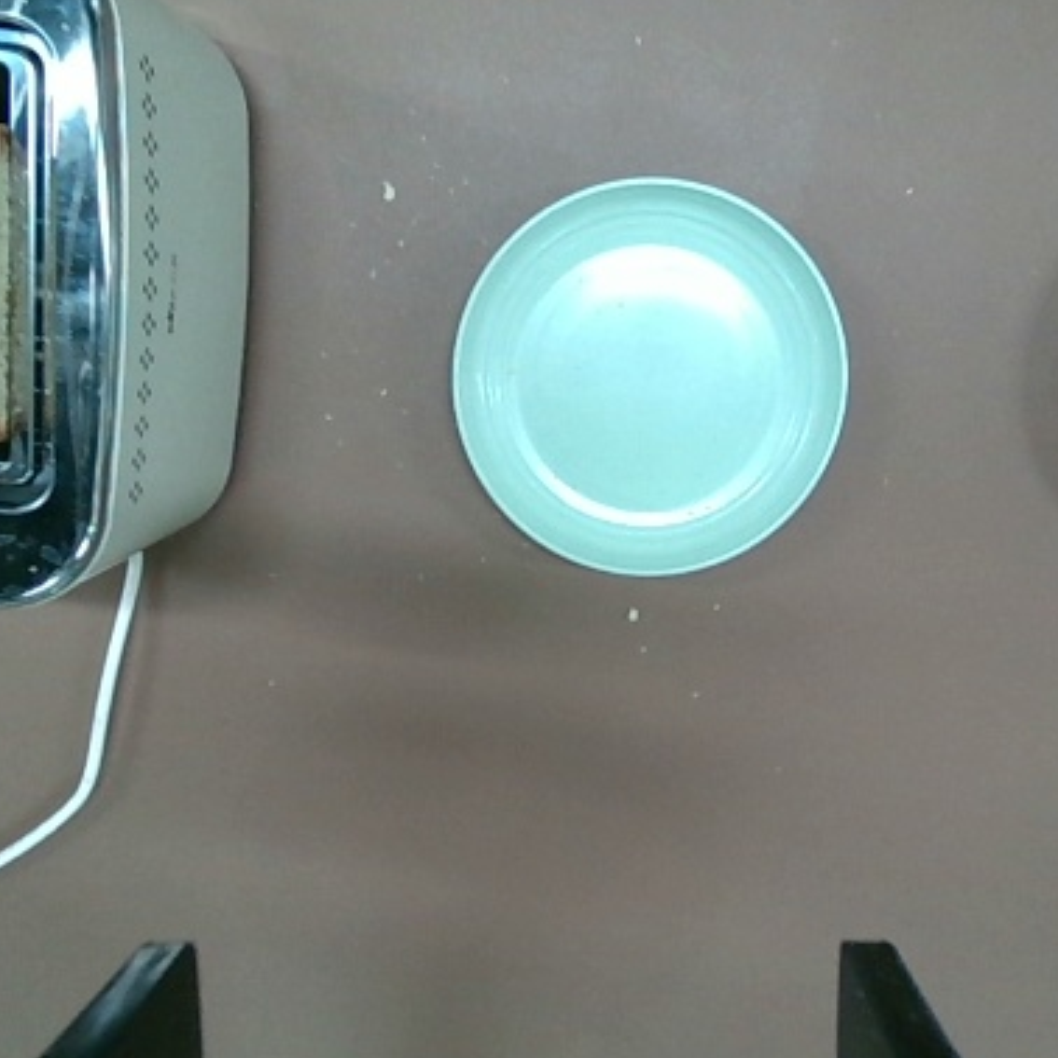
**Question:** For my lab report, what is the width of the mint-green plate at (647, 362)?
A. 0.310 meters
B. 0.198 meters
**Answer:** B

**Question:** From where this photo was taken, how far away is the mint-green plate at (647, 362)?
A. 1.209 meters
B. 0.560 meters
**Answer:** B

